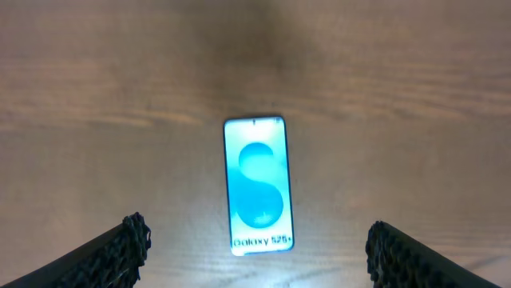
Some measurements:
What depth does the camera see the phone at pixel (254, 135) at?
a: 31cm
b: 49cm
c: 77cm

a

